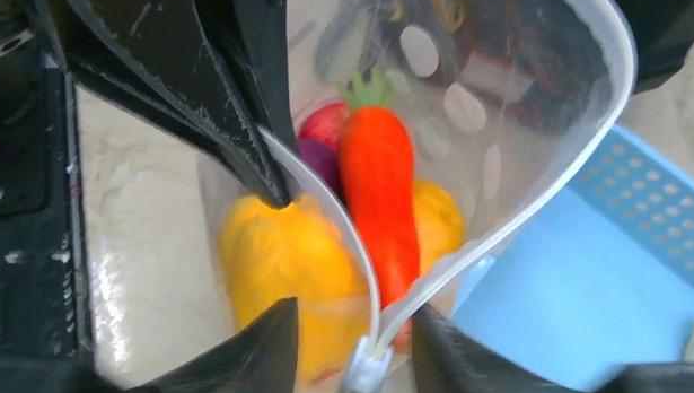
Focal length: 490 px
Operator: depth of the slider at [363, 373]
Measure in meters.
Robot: 0.12 m.
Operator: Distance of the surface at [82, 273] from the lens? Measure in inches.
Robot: 14 in.
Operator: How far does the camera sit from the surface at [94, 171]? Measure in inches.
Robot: 15 in.
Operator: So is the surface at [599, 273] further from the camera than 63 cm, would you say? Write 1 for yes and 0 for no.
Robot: 0
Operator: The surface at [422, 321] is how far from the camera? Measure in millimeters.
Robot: 119 mm.
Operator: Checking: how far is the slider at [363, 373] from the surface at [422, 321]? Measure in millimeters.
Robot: 19 mm.
